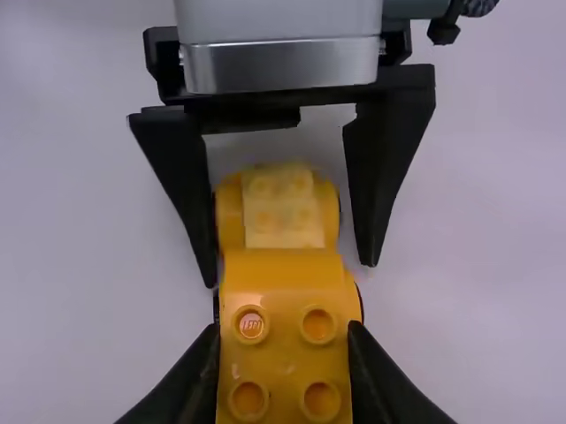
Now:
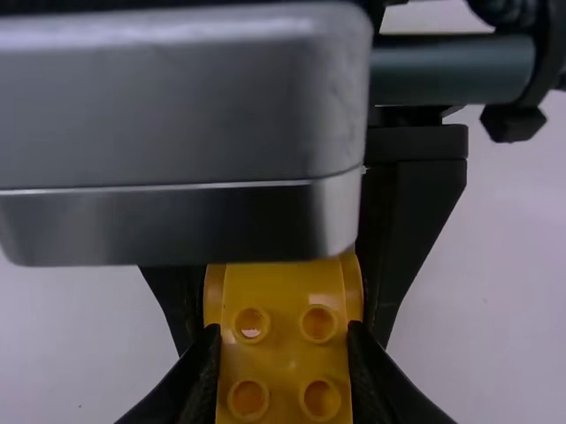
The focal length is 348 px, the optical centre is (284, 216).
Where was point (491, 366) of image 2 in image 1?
[426, 265]
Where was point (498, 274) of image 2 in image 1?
[430, 203]
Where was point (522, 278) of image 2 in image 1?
[447, 206]
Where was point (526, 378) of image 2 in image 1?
[451, 272]
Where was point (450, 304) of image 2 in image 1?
[396, 224]
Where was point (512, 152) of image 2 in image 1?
[438, 119]
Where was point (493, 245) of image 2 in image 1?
[426, 183]
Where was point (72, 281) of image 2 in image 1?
[90, 217]
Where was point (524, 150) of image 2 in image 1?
[447, 118]
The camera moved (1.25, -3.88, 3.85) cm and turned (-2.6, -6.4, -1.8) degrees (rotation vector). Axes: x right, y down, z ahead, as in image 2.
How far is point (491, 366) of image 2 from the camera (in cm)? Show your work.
In image 1: (426, 265)
Lens distortion: small
With the camera's turn undone = (426, 265) rotated by (2.6, 6.4, 1.8) degrees = (471, 256)
Disparity in y = 256 - 366 = -110 px
Pixels from centre = 256 - 216 = 40 px
Depth = (focal length × move down - pixels from centre × move ahead) / disparity = (348 × (-3.88) - 40 × 3.85) / (-110) = (-1350.24 - 154) / (-110) = -1504.24 / (-110) = 13.7 cm
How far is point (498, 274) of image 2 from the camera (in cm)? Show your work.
In image 1: (430, 203)
Lens distortion: small
With the camera's turn undone = (430, 203) rotated by (2.6, 6.4, 1.8) degrees = (479, 191)
Disparity in y = 191 - 274 = -83 px
Pixels from centre = 191 - 216 = -25 px
Depth = (focal length × move down - pixels from centre × move ahead) / disparity = (348 × (-3.88) - (-25) × 3.85) / (-83) = (-1350.24 - (-96.25)) / (-83) = -1253.99 / (-83) = 15.1 cm
